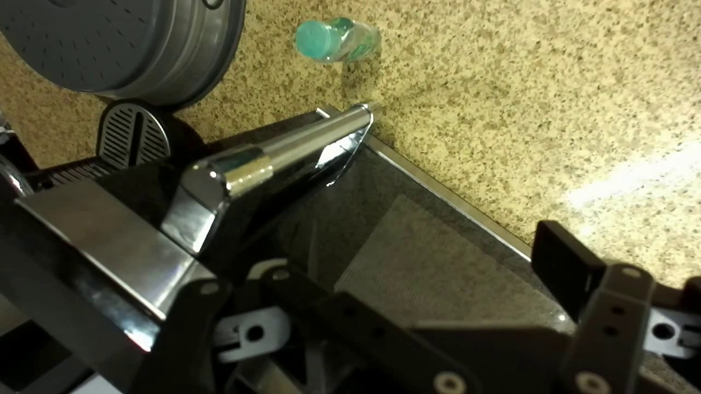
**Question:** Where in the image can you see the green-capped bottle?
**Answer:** [339, 40]

